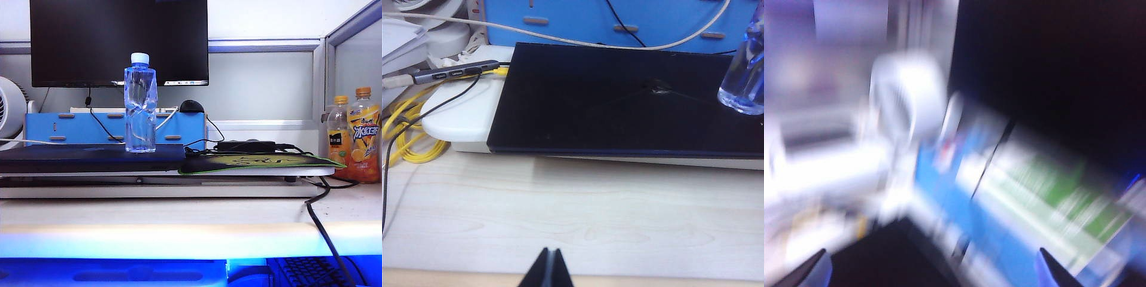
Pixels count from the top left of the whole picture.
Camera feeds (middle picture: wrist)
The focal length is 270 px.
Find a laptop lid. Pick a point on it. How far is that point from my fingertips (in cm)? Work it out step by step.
Where the fingertips would meet: at (551, 253), depth ≈ 9.5 cm
Laptop lid: at (620, 101), depth ≈ 29.1 cm
Ahead = object depth − fingertip depth = 29.1 − 9.5 = 19.6 cm
Right of the fingertips ≈ 5.5 cm
Down from the fingertips ≈ -8.3 cm
Total distance = √(ahead² + right² + down²) = √(19.6² + 5.5² + (-8.3)²) = 22.0 cm
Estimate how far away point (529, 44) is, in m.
0.403
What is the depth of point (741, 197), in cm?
29.7
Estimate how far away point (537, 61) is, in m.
0.356
